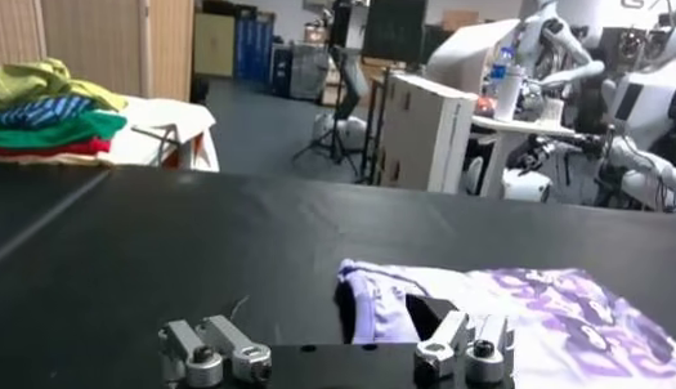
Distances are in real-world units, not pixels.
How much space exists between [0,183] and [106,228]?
0.732 ft

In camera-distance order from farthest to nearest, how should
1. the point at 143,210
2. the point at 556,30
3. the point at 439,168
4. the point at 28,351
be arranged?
the point at 556,30 > the point at 439,168 > the point at 143,210 > the point at 28,351

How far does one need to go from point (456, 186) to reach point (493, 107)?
0.385m

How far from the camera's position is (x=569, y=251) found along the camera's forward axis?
590 millimetres

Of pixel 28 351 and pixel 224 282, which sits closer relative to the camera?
pixel 28 351

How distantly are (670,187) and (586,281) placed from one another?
5.930 ft

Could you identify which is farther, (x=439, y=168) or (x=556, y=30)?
(x=556, y=30)

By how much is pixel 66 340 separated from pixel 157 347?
0.074 meters

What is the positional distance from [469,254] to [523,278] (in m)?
0.116

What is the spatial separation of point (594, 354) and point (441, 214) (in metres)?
0.342

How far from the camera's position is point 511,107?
1.612 meters

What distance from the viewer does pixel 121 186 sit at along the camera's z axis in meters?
0.616

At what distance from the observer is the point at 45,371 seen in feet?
0.974

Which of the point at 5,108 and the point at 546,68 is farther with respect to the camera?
the point at 546,68

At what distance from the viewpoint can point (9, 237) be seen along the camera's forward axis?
45.2cm

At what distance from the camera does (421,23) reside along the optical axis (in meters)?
2.232

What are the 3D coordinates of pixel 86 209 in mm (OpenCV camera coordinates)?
(-332, 19, 539)

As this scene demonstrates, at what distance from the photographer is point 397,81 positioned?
6.533 ft

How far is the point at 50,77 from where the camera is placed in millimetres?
700

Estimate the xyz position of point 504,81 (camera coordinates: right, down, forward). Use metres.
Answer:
(0.608, -0.413, 1.596)

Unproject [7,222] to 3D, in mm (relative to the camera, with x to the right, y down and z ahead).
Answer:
(-399, 33, 483)

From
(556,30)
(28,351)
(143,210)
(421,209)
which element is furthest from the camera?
(556,30)

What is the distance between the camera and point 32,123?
65.8cm
